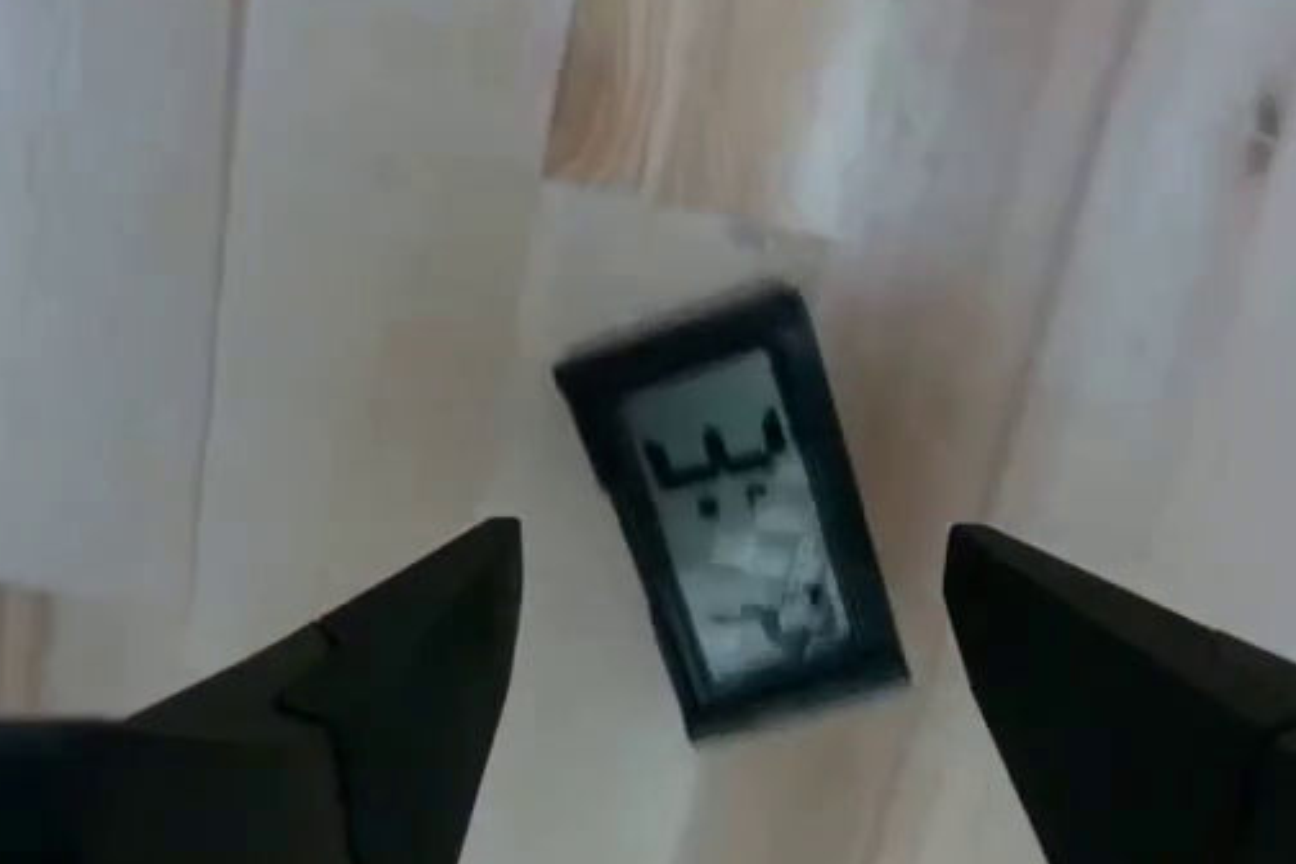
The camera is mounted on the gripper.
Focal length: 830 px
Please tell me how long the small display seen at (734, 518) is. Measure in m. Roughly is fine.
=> 0.06 m
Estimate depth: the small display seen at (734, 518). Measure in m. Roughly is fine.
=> 0.12 m
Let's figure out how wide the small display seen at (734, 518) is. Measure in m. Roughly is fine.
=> 0.03 m
